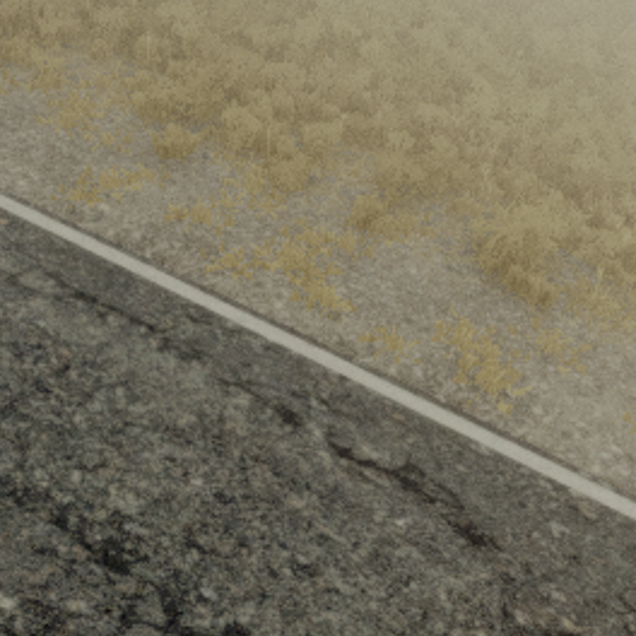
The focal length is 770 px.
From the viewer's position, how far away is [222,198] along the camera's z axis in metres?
7.90

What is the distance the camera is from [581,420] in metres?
6.44

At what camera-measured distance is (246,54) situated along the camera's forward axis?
10255 mm

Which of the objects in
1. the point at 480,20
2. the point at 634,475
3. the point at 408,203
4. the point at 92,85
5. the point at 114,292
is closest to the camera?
the point at 634,475

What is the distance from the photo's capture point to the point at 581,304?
7.63 m

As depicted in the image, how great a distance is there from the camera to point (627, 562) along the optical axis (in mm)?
5255

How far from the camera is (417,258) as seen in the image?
777cm

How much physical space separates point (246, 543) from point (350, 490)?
0.83m

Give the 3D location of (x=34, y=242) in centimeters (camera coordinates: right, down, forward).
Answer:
(-247, -68, 677)

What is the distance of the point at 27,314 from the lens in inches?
238

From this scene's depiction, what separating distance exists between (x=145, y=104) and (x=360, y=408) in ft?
16.3

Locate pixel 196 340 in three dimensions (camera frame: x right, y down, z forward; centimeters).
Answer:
(-96, 17, 617)

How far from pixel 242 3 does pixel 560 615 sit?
985 cm

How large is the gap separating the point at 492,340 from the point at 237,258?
8.19ft

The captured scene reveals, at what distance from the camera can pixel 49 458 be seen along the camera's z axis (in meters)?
5.08

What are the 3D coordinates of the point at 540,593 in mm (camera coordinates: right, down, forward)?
(1415, 1733, 4945)

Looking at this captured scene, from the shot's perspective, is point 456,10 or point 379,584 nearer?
point 379,584

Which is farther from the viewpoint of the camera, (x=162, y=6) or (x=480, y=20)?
(x=480, y=20)

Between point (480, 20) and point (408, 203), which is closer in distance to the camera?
point (408, 203)

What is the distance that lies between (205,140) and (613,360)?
5008mm

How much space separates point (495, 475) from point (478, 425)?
502 mm

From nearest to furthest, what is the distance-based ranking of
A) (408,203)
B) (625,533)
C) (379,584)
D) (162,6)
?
(379,584) < (625,533) < (408,203) < (162,6)

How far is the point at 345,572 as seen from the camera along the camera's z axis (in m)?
4.83
